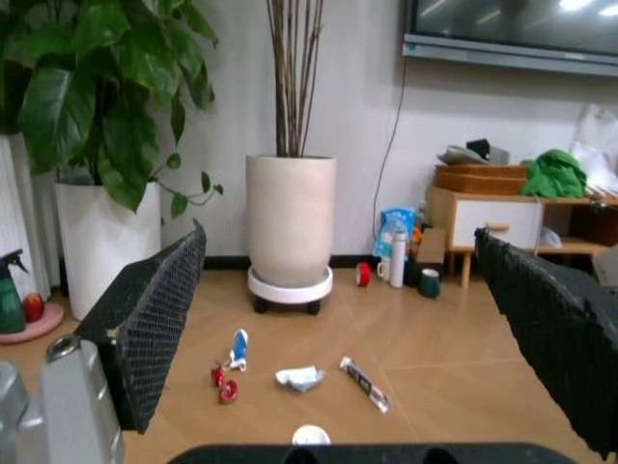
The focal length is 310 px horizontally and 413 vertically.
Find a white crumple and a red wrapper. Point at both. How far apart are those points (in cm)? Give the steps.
White crumple: pixel (297, 378), depth ~ 93.4 cm
Red wrapper: pixel (227, 391), depth ~ 89.1 cm
Offset across the image ~ 20.2 cm
Depth offset = 93.4 - 89.1 = 4.3 cm
Total distance = sqrt(offset across the image**2 + depth offset**2) = sqrt(20.2**2 + 4.3**2) = 20.7 cm
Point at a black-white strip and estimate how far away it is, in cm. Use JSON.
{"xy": [365, 384], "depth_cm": 94.2}
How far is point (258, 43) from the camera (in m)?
1.62
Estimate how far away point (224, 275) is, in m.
1.71
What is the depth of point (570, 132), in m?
1.94
